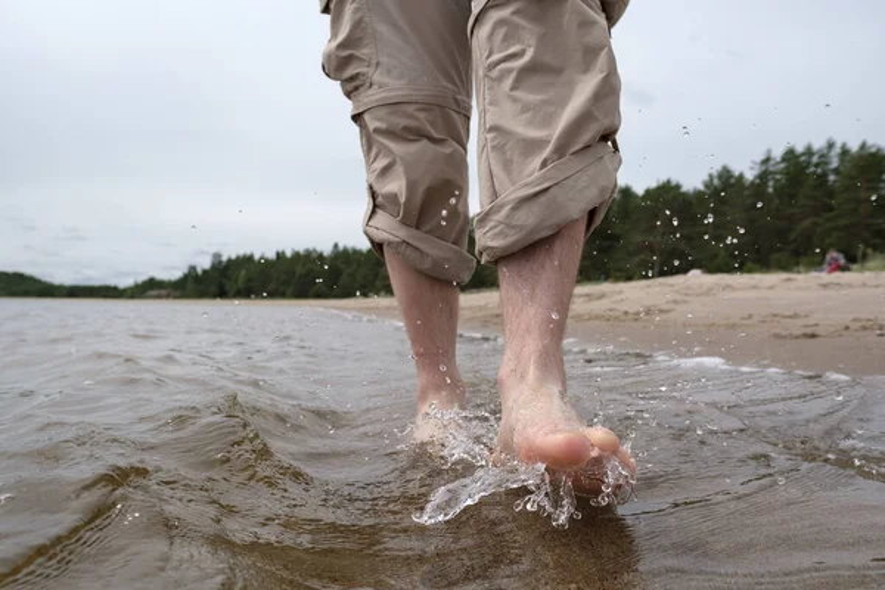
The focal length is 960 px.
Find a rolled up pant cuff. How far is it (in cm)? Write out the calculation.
Pixel: (549, 202)
Edge pixels: (477, 245), (620, 160)
Span in pixels = √((620 − 477)² + (245 − 160)²) = 166 px
Real span ≈ 19.0 cm
Distance from the camera = focal length × real span ÷ span in pixels = 960 × 19.0 ÷ 166 = 109.9 cm
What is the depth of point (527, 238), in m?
1.095
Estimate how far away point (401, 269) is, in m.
1.477
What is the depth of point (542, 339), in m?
1.086
